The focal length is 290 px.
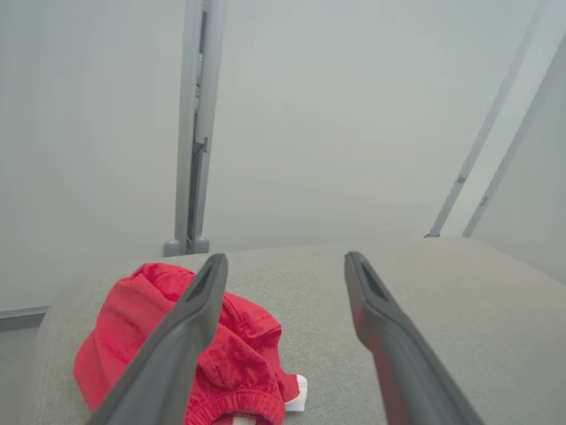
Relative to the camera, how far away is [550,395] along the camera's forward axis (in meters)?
0.30

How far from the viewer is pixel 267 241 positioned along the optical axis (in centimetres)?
93.1

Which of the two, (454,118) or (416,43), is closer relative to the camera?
(416,43)

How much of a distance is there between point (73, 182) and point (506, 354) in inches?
30.86

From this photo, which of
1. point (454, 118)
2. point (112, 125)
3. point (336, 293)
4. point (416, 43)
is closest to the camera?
point (336, 293)

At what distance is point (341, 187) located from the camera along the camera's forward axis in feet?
3.18

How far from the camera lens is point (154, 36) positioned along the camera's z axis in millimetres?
542

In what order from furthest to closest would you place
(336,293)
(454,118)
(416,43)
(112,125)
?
(454,118), (416,43), (112,125), (336,293)

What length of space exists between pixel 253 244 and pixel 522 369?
70.0 centimetres

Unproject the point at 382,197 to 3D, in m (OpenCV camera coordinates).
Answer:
(0.375, -0.057, 1.098)

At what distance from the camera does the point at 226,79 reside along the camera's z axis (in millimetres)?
642

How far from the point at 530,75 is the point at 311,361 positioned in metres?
1.04

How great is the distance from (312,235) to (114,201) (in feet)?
2.05

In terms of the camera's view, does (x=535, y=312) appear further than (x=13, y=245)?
No

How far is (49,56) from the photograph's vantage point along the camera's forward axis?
1.576 ft

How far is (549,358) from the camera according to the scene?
352mm

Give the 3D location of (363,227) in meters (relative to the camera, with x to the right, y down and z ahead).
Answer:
(0.315, 0.058, 1.147)

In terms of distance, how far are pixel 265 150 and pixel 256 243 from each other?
1.011 feet

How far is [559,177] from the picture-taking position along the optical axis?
0.78 metres

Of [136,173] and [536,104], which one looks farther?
[536,104]

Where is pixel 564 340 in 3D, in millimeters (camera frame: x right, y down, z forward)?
(391, 178, 392)

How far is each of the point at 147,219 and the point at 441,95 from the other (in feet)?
3.24

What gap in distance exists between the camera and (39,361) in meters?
0.27
